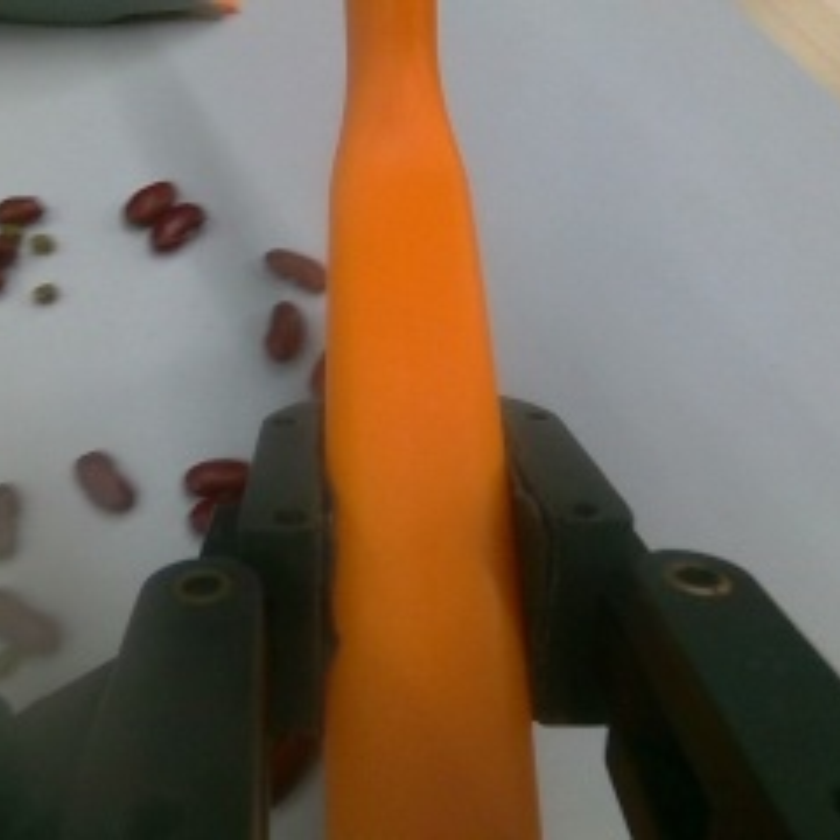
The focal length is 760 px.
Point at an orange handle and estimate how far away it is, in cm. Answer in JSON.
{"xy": [428, 761], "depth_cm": 7.2}
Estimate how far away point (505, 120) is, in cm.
22.6
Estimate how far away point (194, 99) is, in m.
0.213
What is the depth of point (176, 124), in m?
0.207
